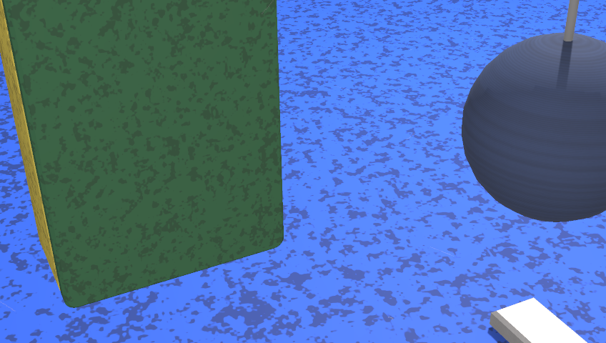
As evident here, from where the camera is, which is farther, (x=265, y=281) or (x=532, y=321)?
(x=265, y=281)

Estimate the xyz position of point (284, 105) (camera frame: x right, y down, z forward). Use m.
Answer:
(-0.017, -0.058, 0.716)

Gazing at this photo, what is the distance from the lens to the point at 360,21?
0.913m

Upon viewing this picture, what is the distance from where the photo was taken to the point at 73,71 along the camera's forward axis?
0.652ft

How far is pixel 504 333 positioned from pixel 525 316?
0.015 m

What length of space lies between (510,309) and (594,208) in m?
0.189

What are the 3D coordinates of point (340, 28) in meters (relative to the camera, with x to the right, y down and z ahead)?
(0.041, -0.157, 0.892)

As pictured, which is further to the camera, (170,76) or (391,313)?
(391,313)

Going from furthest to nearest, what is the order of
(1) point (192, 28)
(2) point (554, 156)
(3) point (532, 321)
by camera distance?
(3) point (532, 321) → (2) point (554, 156) → (1) point (192, 28)

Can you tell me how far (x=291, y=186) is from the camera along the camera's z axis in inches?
23.32

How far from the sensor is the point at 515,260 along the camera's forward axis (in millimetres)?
510

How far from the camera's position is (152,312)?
0.468 meters

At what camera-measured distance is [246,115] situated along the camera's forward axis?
0.746 ft

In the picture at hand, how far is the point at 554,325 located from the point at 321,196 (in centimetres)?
19.8

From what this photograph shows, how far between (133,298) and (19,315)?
65 millimetres

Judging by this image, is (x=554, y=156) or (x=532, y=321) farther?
(x=532, y=321)

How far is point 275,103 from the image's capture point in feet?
0.755

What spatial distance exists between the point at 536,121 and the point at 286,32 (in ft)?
2.109

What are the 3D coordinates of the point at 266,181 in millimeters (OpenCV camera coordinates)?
(-11, 3, 241)

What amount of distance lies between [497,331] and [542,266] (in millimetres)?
76

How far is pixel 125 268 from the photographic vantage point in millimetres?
231

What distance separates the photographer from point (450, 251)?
0.519m

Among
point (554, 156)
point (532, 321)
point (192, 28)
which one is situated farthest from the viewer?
point (532, 321)
